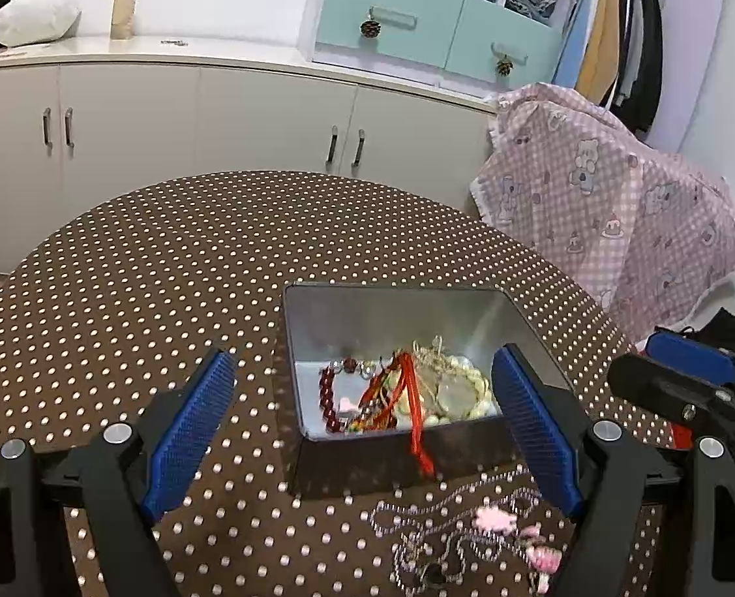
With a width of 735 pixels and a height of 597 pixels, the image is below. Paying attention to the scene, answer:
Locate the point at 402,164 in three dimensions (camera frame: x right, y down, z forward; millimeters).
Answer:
(94, -352, 1018)

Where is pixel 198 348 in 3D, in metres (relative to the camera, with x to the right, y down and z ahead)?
(-0.107, 0.034, 0.240)

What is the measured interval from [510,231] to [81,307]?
105.9cm

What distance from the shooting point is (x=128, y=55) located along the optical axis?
66.6 centimetres

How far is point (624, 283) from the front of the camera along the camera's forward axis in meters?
0.84

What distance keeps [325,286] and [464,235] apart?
10.77 inches

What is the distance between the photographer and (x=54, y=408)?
0.559ft

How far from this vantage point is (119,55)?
2.157 ft

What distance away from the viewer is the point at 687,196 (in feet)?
2.41

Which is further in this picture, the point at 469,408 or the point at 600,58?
the point at 600,58

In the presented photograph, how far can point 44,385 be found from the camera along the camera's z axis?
17.7cm

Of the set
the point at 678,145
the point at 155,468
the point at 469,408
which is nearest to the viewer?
the point at 155,468

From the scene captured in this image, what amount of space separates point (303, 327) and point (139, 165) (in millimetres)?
869

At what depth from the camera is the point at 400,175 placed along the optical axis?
1039 millimetres

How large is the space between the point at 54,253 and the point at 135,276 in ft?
0.28

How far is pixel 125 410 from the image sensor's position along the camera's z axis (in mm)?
189

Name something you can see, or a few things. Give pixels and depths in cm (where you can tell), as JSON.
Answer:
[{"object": "pink checked cloth", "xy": [608, 207], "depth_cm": 73.6}, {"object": "round polka-dot table", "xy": [151, 285], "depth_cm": 26.7}, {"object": "metal tin", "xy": [392, 308], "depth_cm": 23.7}, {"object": "red cord", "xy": [414, 404]}]

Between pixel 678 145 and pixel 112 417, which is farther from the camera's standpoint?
pixel 678 145
